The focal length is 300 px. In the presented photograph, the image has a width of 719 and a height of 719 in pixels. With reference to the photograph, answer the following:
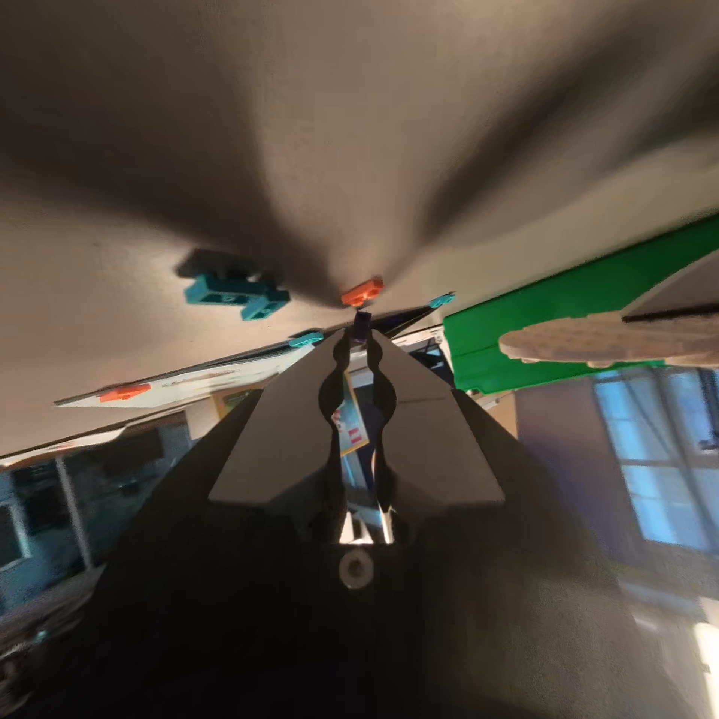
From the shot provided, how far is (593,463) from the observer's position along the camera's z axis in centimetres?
248.0

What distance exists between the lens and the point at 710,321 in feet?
0.269

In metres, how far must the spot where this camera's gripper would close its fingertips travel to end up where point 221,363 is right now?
0.082

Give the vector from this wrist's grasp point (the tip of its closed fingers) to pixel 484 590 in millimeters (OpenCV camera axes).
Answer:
(20, 50, -106)

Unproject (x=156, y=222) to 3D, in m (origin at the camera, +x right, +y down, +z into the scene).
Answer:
(-0.030, -0.021, 0.045)

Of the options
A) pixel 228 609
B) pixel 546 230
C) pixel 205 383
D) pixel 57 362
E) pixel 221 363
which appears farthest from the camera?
pixel 205 383

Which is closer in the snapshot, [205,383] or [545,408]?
[205,383]

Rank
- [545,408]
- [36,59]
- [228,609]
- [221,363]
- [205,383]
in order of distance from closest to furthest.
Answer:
[36,59] < [228,609] < [221,363] < [205,383] < [545,408]

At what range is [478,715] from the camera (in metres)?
0.037

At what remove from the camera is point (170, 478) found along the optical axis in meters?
0.069

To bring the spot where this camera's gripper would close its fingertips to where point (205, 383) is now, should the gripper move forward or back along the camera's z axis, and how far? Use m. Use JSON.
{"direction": "forward", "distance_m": 0.081}

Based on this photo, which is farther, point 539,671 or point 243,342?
point 243,342

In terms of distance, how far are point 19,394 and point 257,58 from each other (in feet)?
0.485

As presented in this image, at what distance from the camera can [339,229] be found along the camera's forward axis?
0.065 metres

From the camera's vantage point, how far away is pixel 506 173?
0.065 meters

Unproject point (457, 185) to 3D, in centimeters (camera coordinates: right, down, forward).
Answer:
(2.1, -3.6, 6.3)

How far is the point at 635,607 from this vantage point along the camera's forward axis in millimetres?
1755

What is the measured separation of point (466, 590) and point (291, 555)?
29 millimetres

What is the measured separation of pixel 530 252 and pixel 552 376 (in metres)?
0.200

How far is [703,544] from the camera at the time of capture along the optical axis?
7.074ft

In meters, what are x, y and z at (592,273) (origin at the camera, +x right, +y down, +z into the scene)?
(0.220, -0.081, 0.284)

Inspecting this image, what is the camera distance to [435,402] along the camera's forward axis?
91mm

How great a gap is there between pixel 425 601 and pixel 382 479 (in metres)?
0.031

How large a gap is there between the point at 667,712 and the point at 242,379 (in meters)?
0.288

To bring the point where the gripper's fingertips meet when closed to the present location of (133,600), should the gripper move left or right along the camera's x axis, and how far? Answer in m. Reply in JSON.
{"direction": "left", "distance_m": 0.037}

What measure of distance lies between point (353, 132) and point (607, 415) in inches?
125.41

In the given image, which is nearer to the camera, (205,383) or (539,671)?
(539,671)
